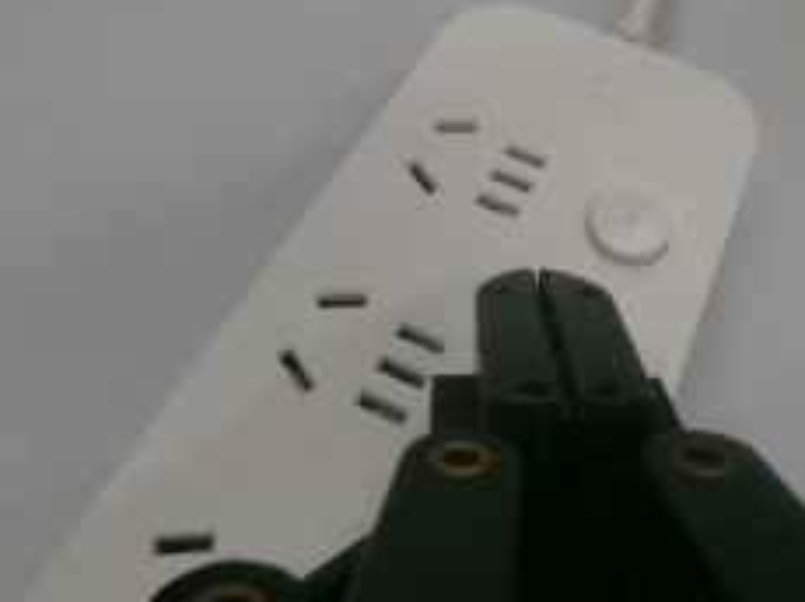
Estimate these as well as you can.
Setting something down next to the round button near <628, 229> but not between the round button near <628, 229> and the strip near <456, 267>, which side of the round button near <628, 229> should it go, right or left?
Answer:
Right.
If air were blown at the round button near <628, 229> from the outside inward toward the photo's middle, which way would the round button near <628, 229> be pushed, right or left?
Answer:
Left.
